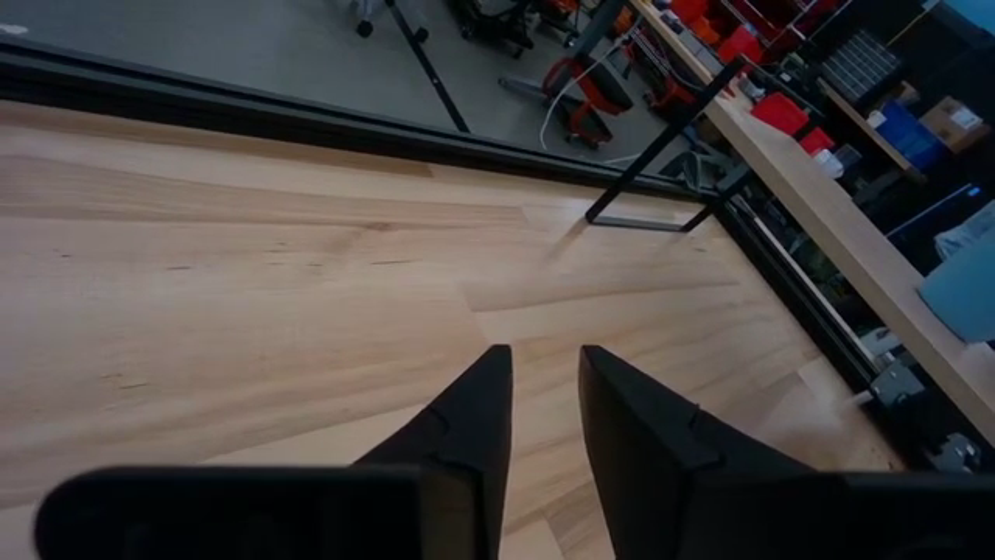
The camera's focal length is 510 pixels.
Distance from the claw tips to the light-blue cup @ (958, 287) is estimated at 39.6 cm.
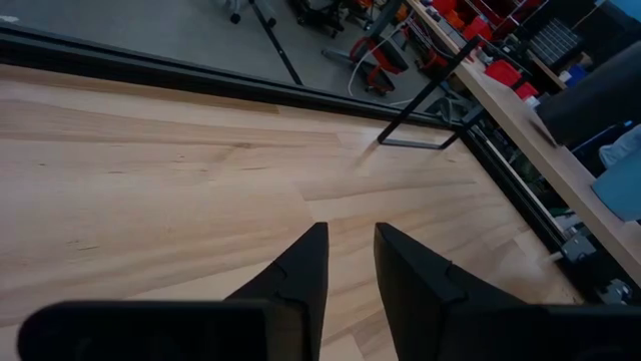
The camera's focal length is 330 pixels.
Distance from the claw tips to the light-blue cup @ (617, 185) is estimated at 39.7 cm.
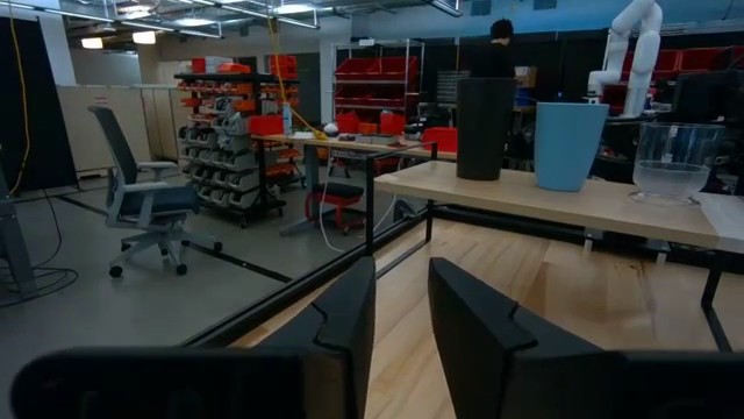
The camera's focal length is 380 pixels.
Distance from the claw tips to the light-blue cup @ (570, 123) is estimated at 40.6 cm.
